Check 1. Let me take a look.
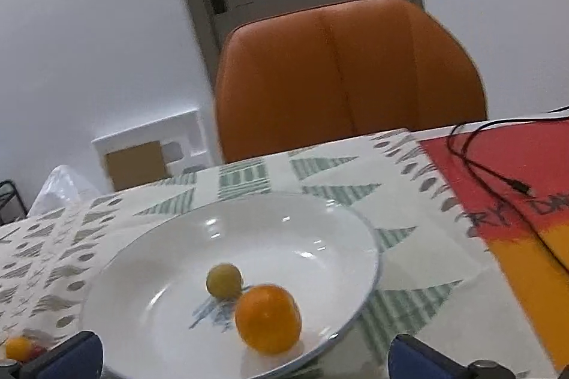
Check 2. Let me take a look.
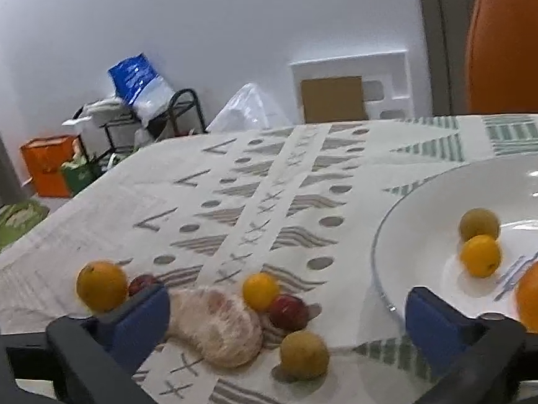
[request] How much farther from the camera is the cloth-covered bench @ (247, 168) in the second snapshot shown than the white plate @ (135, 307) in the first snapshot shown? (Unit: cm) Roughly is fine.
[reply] 16 cm
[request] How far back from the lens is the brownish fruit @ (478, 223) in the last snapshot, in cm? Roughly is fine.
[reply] Approximately 28 cm
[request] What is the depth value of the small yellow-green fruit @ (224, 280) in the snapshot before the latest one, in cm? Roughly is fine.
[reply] Approximately 31 cm
